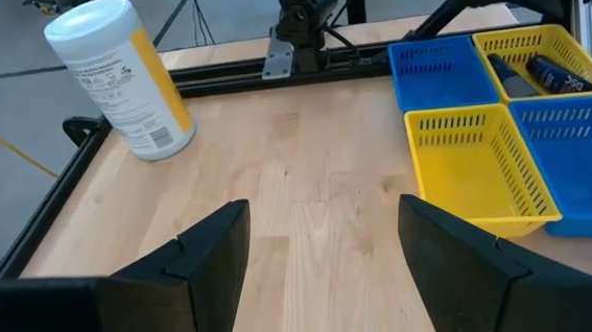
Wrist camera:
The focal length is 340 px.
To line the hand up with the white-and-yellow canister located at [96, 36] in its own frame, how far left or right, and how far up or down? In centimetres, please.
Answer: Left by 23.0 cm; up by 4.5 cm.
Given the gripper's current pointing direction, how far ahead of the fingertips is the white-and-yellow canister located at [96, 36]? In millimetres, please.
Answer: 300 mm.
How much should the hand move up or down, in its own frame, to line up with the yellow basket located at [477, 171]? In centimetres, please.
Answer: Down by 10.5 cm.
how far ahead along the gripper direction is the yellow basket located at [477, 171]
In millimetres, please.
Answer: 264 mm.
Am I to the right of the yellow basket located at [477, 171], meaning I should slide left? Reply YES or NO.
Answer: NO.
